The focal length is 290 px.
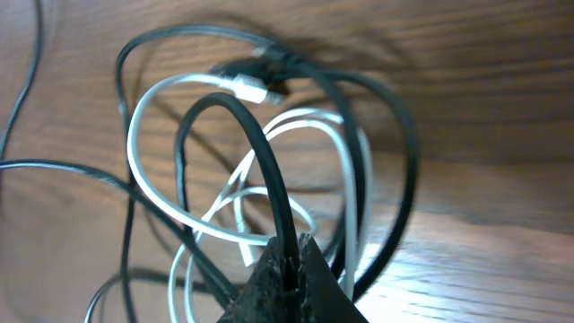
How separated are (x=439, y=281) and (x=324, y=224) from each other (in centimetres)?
5.9

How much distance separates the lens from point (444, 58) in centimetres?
12.9

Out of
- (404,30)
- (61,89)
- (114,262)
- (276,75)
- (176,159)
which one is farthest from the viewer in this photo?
(61,89)

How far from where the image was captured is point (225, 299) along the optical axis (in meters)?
0.178

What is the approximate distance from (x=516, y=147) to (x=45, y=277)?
14.84 inches

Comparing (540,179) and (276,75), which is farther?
(276,75)

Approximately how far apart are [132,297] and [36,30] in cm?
25.7

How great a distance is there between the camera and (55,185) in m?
0.262

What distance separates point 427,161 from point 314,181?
0.184 feet

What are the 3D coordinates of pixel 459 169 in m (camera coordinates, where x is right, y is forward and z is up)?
(0.078, 0.128, -0.004)

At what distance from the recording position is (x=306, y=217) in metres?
0.159

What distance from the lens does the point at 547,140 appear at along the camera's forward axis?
11.5 cm

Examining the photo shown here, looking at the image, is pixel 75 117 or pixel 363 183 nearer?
pixel 363 183

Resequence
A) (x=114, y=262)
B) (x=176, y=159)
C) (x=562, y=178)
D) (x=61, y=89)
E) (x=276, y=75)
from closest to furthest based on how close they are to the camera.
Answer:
(x=562, y=178) < (x=276, y=75) < (x=176, y=159) < (x=114, y=262) < (x=61, y=89)

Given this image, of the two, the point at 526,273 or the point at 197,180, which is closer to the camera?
the point at 526,273

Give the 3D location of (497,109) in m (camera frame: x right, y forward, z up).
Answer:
(0.090, 0.121, 0.021)

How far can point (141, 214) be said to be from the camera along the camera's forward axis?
0.215 meters

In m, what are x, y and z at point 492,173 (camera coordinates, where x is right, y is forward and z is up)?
(0.089, 0.123, -0.006)

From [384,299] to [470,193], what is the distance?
6.5cm

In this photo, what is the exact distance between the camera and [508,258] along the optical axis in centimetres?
12.1

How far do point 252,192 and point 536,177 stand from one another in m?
0.133

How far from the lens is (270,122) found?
167 millimetres

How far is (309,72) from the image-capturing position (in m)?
0.153
